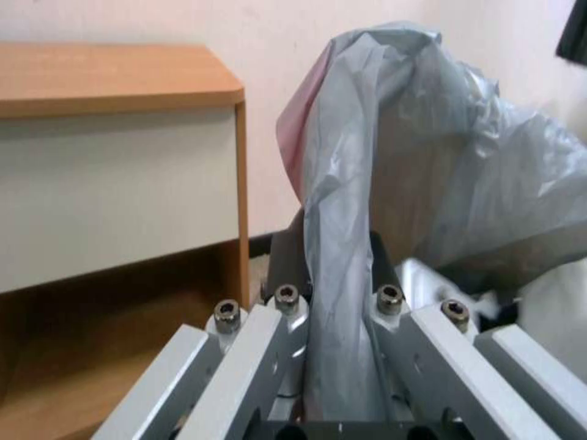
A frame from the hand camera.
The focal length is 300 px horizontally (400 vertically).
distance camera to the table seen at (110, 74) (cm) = 35.1
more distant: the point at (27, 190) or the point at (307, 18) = point at (307, 18)
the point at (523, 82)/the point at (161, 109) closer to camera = point at (161, 109)
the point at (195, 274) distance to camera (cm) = 70.1
